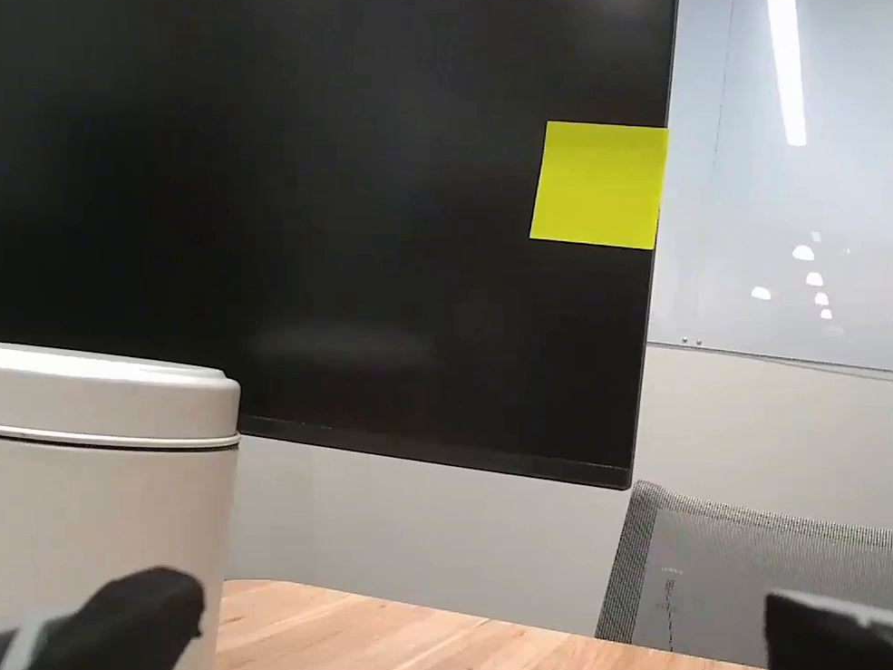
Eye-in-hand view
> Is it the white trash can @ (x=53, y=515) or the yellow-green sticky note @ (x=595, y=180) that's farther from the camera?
the yellow-green sticky note
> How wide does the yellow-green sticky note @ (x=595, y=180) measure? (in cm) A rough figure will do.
8 centimetres
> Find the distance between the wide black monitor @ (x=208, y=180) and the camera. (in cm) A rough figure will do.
61 centimetres
